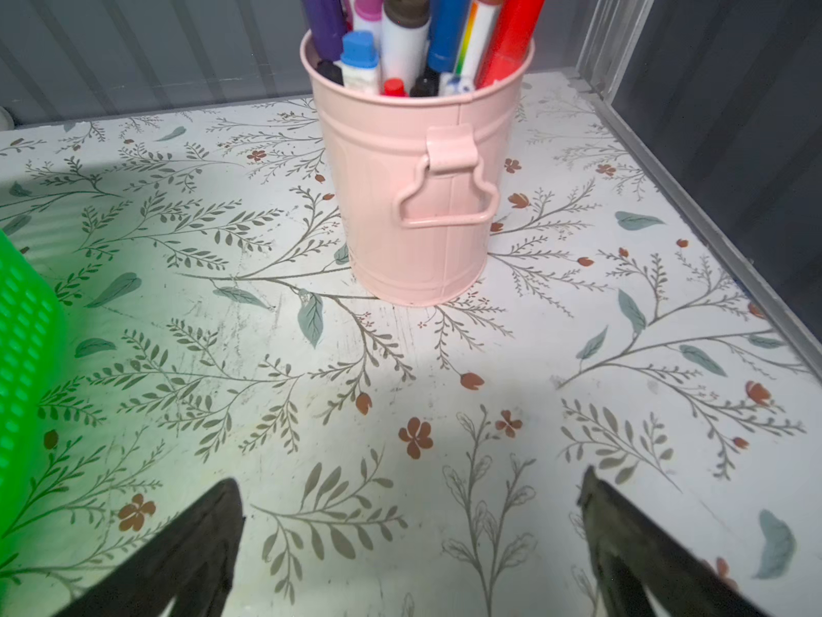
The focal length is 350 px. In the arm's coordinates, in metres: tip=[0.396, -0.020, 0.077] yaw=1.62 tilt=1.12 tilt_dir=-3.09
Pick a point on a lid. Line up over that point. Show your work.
Lid: pixel (360, 56)
Going straight down, the gripper lands at: (418, 532)
Offset right in the image ≈ -0.022 m
Offset up in the image ≈ 0.122 m
Image right, in the arm's axes = (cos(yaw), sin(yaw)) = (cos(1.62), sin(1.62)) = (-0.049, 0.999)
Image up, in the arm's axes = (-sin(yaw), cos(yaw)) = (-0.999, -0.049)
Move = offset right × image right + offset up × image up = -0.022 × (-0.049, 0.999) + 0.122 × (-0.999, -0.049) = (-0.121, -0.028) m
Goal = tip + move = (0.396, -0.020) + (-0.121, -0.028) = (0.275, -0.048) m
Length of the move = √((-0.121)² + (-0.028)²) = 0.124 m
Lined up to begin with (within 0.02 m)? 0.124 ≥ 0.02, so no
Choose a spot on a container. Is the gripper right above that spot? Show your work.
Container: pixel (415, 155)
Going straight down, the gripper lands at: (418, 532)
Offset right in the image ≈ -0.002 m
Offset up in the image ≈ 0.113 m
Image right, in the arm's axes = (cos(yaw), sin(yaw)) = (cos(1.62), sin(1.62)) = (-0.049, 0.999)
Image up, in the arm's axes = (-sin(yaw), cos(yaw)) = (-0.999, -0.049)
Move = offset right × image right + offset up × image up = -0.002 × (-0.049, 0.999) + 0.113 × (-0.999, -0.049) = (-0.113, -0.008) m
Goal = tip + move = (0.396, -0.020) + (-0.113, -0.008) = (0.283, -0.028) m
Length of the move = √((-0.113)² + (-0.008)²) = 0.113 m
Lined up (within 0.02 m)? 0.113 ≥ 0.02, so no
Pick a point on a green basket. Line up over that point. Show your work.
Green basket: pixel (4, 363)
Going straight down, the gripper lands at: (418, 532)
Offset right in the image ≈ -0.202 m
Offset up in the image ≈ 0.060 m
Image right, in the arm's axes = (cos(yaw), sin(yaw)) = (cos(1.62), sin(1.62)) = (-0.049, 0.999)
Image up, in the arm's axes = (-sin(yaw), cos(yaw)) = (-0.999, -0.049)
Move = offset right × image right + offset up × image up = -0.202 × (-0.049, 0.999) + 0.060 × (-0.999, -0.049) = (-0.050, -0.205) m
Goal = tip + move = (0.396, -0.020) + (-0.050, -0.205) = (0.346, -0.225) m
Length of the move = √((-0.050)² + (-0.205)²) = 0.211 m
Lined up to begin with (within 0.02 m)? 0.211 ≥ 0.02, so no
